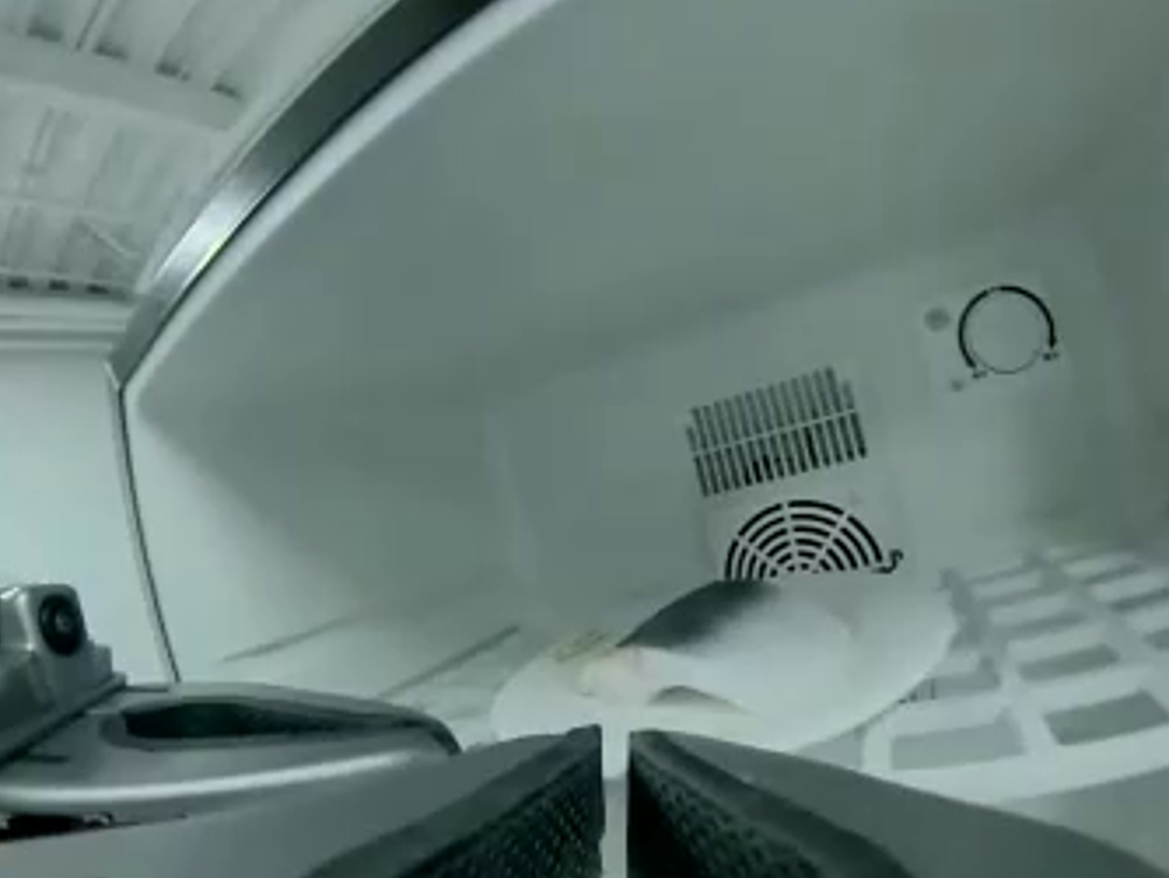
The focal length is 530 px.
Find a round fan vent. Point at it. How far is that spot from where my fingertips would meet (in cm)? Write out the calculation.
Where the fingertips would meet: at (575, 723), depth: about 10.7 cm
Round fan vent: at (810, 550), depth: about 26.5 cm
Ahead = object depth - fingertip depth = 26.5 - 10.7 = 15.8 cm
Right of the fingertips: about 11.3 cm
Down from the fingertips: about -1.4 cm
Distance = sqrt(ahead^2 + right^2 + down^2) = sqrt(15.8^2 + 11.3^2 + (-1.4)^2) = 19.5 cm
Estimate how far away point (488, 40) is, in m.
0.086
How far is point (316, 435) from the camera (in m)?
0.241
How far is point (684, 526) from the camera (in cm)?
30.0
